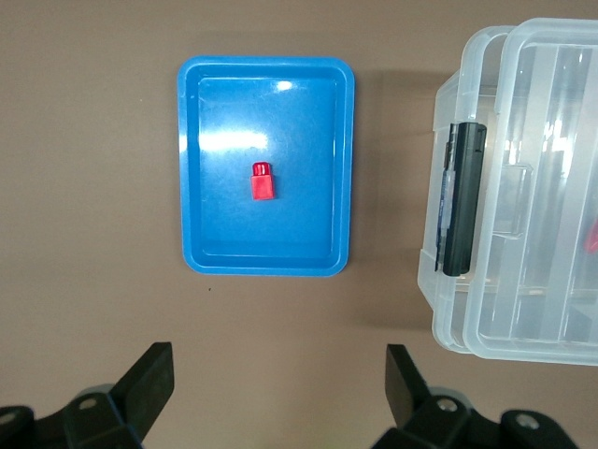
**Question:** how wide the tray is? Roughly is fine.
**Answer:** approximately 27 cm

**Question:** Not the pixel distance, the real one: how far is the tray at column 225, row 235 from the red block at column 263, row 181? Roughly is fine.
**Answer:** approximately 12 cm

